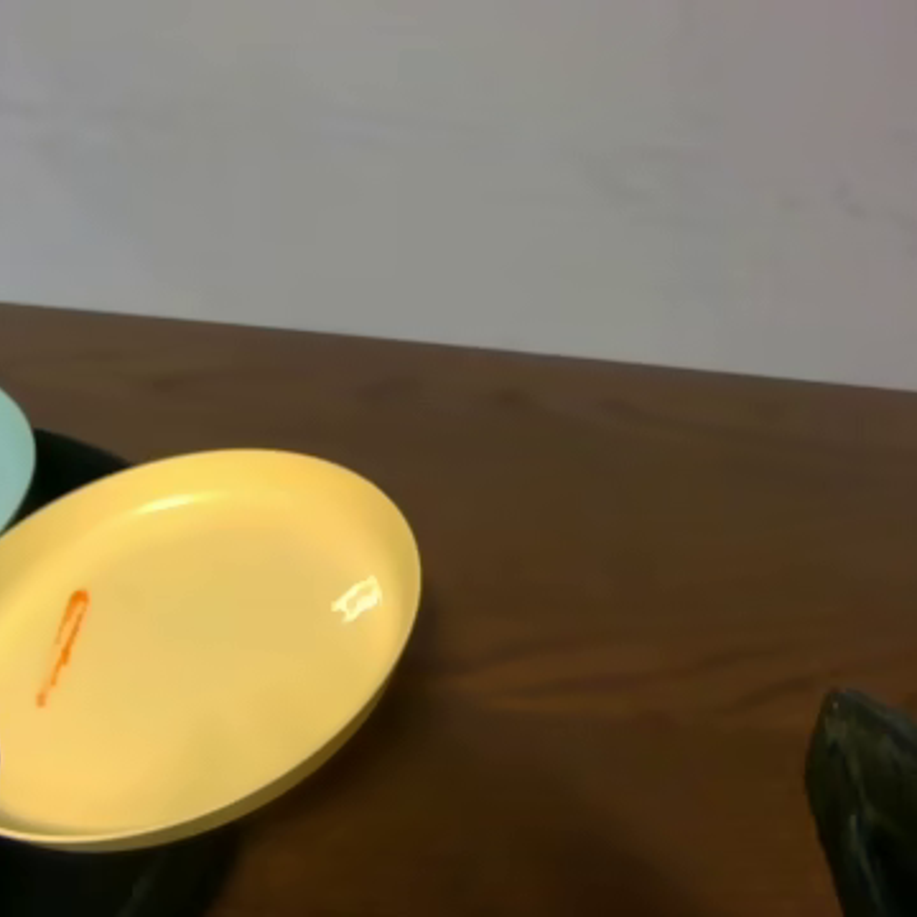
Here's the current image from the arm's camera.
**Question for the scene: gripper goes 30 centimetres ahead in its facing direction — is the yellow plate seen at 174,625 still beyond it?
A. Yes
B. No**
B

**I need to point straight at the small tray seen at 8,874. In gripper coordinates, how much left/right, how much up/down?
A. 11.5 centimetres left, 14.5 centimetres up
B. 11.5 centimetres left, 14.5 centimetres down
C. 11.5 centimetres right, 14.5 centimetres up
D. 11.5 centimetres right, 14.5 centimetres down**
B

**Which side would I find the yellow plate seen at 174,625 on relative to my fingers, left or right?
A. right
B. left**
B

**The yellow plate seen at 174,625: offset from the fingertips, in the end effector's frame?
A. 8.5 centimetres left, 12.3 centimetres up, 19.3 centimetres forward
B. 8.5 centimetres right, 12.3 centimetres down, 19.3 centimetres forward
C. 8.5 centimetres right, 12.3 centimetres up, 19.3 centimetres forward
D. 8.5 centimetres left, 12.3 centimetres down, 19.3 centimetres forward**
D

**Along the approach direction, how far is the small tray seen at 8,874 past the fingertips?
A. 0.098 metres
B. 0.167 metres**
A

